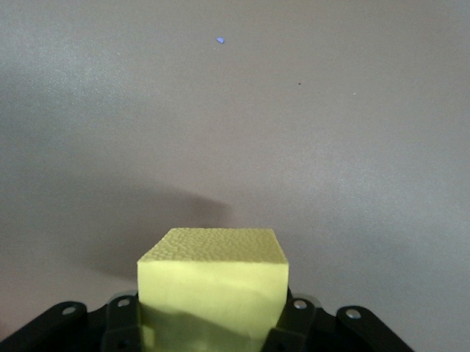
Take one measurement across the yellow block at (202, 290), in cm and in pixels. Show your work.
Actual size ≈ 5.9 cm
Edge pixels: (139, 290), (286, 290)
Size in the image = 286 - 139 = 147 px
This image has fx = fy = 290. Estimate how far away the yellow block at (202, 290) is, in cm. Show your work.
Distance = focal length * actual size / size in the image = 290 * 5.9 / 147 = 11.6 cm
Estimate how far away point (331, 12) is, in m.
0.21
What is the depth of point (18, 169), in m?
0.20
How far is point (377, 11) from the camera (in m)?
0.21
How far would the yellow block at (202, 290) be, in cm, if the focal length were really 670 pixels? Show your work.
Distance = focal length * actual size / size in the image = 670 * 5.9 / 147 = 26.9 cm
